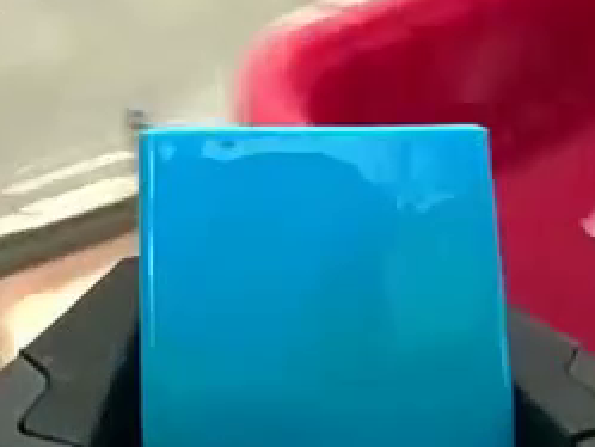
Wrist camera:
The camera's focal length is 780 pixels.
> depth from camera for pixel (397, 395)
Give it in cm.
Its depth is about 7.0 centimeters.
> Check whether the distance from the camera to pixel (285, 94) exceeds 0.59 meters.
No
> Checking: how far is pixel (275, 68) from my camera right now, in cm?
I'd say 31.4 centimeters.
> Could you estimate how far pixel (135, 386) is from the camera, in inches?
Pixel (135, 386) sits about 2.9 inches away.
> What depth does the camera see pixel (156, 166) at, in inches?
Maybe 2.9 inches.
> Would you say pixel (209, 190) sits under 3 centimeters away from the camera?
No
